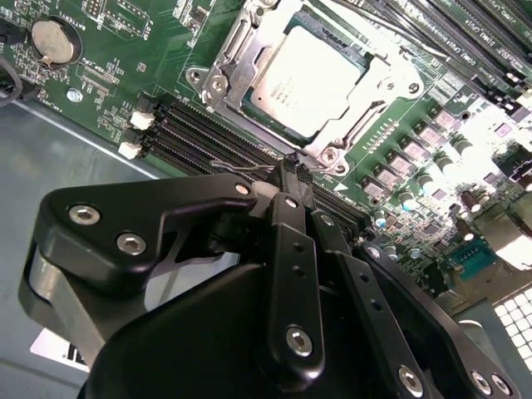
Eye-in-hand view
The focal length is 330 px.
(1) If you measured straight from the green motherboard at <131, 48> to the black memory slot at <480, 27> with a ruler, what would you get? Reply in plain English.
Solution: They're about 16.2 cm apart.
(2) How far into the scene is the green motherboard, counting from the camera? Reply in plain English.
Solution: Roughly 16.3 cm from the viewpoint.
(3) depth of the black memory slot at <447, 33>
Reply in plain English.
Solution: I'd say 14.5 cm.
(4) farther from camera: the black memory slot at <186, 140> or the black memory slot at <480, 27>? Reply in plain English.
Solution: The black memory slot at <186, 140>, by depth.
